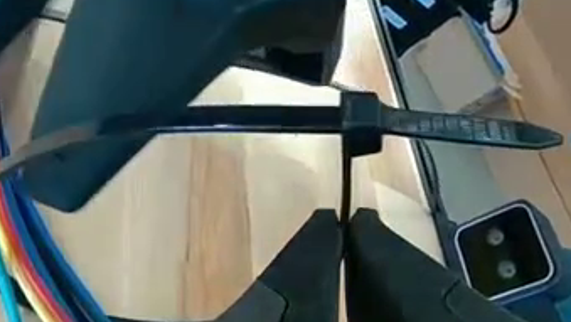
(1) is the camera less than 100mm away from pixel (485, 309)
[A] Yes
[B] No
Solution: A
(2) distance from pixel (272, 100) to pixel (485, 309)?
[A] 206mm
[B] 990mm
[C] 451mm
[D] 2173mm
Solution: A
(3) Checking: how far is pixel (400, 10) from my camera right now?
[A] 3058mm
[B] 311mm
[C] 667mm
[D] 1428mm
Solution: C
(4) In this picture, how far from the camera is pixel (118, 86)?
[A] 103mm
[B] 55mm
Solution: A
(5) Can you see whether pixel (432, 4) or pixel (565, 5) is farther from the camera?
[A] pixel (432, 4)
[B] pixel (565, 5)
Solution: B
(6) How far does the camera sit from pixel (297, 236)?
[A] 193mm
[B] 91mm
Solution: B
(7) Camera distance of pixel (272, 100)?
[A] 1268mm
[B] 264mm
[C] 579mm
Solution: B
